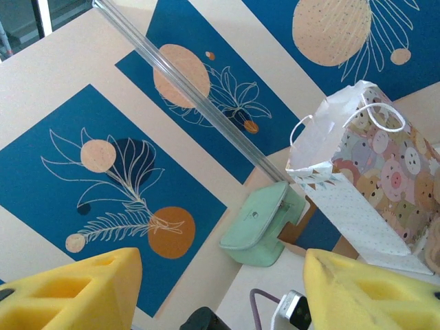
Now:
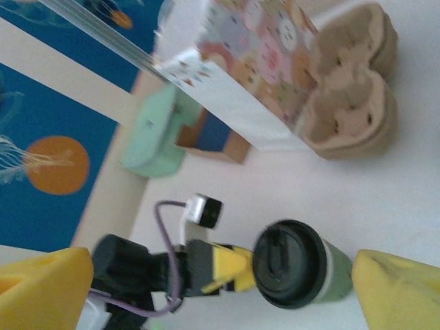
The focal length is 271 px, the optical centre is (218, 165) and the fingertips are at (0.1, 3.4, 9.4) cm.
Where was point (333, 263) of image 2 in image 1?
out of view
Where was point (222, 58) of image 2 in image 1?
[350, 173]
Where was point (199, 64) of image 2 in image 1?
[329, 175]
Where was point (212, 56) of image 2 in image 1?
[343, 170]
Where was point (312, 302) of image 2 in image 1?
out of view
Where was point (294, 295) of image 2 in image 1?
out of view
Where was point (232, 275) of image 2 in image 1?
out of view
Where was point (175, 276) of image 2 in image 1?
out of view
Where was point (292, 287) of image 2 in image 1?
out of view
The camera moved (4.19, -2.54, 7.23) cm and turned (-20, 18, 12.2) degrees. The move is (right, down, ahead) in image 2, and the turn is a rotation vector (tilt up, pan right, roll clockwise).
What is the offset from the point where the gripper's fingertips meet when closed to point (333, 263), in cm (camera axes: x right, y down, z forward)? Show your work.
In image 1: out of view, so can't triangulate
Estimated depth ≈ 26.4 cm
Right of the camera ≈ 11.3 cm
Down from the camera ≈ 9.7 cm
From the fingertips = (right, down, depth) − fingertips = (11.3, 9.7, 26.4) − (0.1, 3.4, 9.4) = (11.2, 6.3, 17.0) cm
Between the fingers? no
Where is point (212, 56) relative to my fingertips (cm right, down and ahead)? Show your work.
In image 1: (343, 170)
Lens distortion: small
Corrected for the turn = (343, 170) rotated by (20, -18, -12.2) degrees = (243, 58)
Disparity in x = 243 − 212 = 31 px
Pixels from centre = 243 − 218 = 25 px
Depth = (focal length × move right − pixels from centre × move ahead) / disparity = (271 × 4.19 − 25 × 7.23) / 31 = (1135.49 − 180.75) / 31 = 954.74 / 31 = 30.8 cm
Right of the camera = (x − centre x) × depth / focal length = (212 − 218) × 30.8 / 271 = -0.7 cm
Down from the camera = (y − centre y) × depth / focal length = (56 − 165) × 30.8 / 271 = -12.4 cm
From the fingertips = (right, down, depth) − fingertips = (-0.7, -12.4, 30.8) − (0.1, 3.4, 9.4) = (-0.8, -15.8, 21.4) cm
Between the fingers? no
